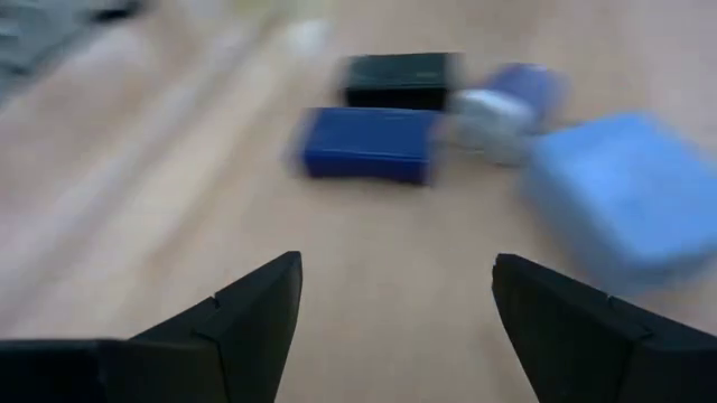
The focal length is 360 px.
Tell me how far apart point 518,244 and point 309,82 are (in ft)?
0.529

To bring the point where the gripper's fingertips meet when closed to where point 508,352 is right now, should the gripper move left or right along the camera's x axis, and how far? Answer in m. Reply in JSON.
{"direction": "right", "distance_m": 0.035}

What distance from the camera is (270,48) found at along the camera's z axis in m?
0.270

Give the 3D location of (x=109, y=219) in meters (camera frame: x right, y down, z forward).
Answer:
(-0.121, 0.008, 0.173)

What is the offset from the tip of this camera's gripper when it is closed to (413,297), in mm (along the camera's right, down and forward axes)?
(8, 14, 19)

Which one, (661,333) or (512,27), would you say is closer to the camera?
(661,333)

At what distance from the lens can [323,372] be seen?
0.115 metres

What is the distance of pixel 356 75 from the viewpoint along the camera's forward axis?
19.6cm

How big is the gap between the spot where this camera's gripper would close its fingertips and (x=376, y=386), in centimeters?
3.8

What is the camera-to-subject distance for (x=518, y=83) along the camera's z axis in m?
0.152

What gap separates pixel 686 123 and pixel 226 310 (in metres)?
0.208

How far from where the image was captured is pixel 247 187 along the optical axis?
175 millimetres

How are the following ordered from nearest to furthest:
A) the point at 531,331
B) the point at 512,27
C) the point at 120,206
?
the point at 531,331 → the point at 120,206 → the point at 512,27

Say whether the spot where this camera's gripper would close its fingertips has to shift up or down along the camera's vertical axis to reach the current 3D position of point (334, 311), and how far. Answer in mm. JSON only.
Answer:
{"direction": "down", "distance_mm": 20}

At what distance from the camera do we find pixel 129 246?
0.160 metres

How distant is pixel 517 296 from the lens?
9.0 cm

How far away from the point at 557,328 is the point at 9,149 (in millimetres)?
307

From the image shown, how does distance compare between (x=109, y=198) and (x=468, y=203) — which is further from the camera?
(x=109, y=198)

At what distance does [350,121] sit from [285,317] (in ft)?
0.346

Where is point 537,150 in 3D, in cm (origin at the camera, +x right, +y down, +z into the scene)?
(6.4, -1.9, 13.1)

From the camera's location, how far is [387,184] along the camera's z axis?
16.5 cm

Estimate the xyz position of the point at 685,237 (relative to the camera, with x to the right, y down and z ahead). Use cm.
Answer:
(8.9, 0.9, 9.9)

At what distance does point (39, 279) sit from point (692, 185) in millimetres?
248

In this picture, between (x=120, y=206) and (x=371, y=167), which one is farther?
(x=120, y=206)

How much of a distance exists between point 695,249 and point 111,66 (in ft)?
1.198

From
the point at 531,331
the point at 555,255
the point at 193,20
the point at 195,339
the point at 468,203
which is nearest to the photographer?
the point at 195,339

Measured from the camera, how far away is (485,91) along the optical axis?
0.495 feet
